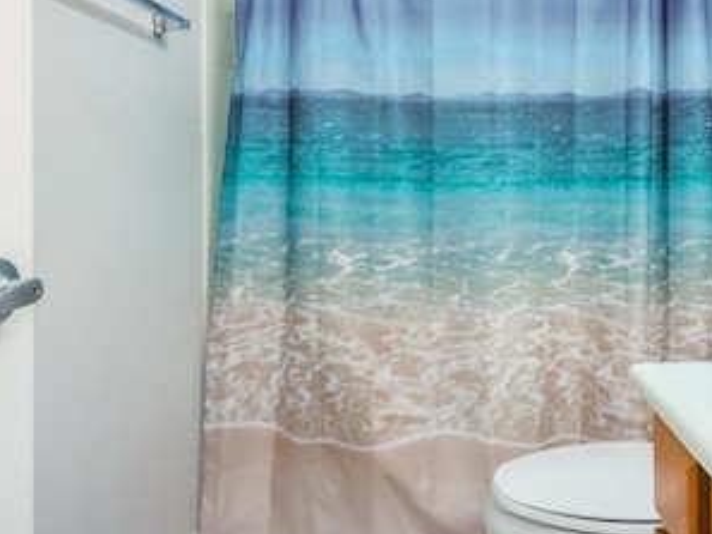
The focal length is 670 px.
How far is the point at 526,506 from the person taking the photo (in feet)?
3.86

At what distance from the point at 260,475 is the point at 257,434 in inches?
4.1

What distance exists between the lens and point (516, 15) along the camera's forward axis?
5.26ft

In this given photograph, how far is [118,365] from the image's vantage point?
1.42 m

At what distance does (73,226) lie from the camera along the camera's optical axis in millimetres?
1229

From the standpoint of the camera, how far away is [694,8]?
1.49m

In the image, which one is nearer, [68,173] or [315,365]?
[68,173]

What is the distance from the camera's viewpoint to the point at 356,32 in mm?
1685

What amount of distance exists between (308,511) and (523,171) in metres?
1.04

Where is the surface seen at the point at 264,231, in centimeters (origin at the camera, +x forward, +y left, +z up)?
(177, 22, 10)

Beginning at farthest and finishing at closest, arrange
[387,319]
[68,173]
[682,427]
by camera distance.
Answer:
[387,319] → [68,173] → [682,427]

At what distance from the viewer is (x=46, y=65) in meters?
1.12

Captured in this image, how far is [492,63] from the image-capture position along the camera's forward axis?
163cm

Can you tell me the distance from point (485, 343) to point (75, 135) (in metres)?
1.05

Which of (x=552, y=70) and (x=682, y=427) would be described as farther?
(x=552, y=70)

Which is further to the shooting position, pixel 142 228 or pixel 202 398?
pixel 202 398

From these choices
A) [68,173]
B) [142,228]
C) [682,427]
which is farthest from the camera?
[142,228]

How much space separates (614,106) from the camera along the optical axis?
158 centimetres

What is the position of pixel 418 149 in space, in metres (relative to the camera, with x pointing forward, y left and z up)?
(1.70, -0.17, 0.31)

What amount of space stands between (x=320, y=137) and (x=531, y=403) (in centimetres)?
87

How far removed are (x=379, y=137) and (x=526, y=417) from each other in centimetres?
81

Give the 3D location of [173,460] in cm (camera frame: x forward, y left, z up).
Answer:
(172, 41, -44)

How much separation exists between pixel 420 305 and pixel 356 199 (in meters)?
0.32
